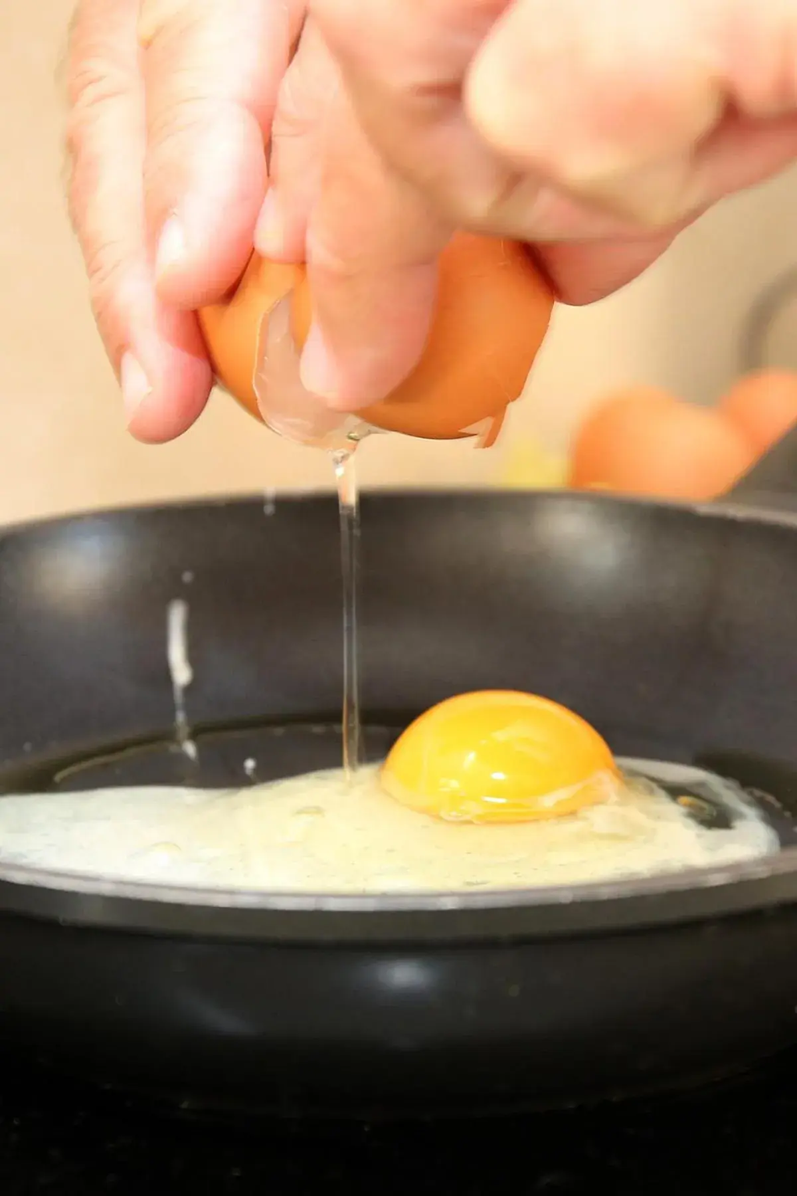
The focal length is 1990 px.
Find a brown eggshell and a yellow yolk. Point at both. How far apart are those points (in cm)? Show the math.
Brown eggshell: pixel (453, 351), depth ≈ 29.1 cm
Yellow yolk: pixel (499, 759), depth ≈ 37.4 cm
Gap in the image plane ≈ 6.7 cm
Depth gap = 37.4 - 29.1 = 8.3 cm
Straight-line distance = √(gap in the image plane² + depth gap²) = √(6.7² + 8.3²) = 10.7 cm
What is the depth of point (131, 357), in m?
0.34
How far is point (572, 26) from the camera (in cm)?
20.0
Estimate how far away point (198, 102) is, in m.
0.32
